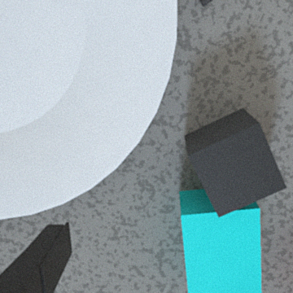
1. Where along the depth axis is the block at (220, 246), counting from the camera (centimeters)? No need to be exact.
18 centimeters.
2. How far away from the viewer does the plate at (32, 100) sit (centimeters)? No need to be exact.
The plate at (32, 100) sits about 19 centimeters away.
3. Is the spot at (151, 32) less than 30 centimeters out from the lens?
Yes.
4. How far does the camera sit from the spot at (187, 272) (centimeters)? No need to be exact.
Roughly 18 centimeters from the viewpoint.
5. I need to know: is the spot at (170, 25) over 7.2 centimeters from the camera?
Yes.
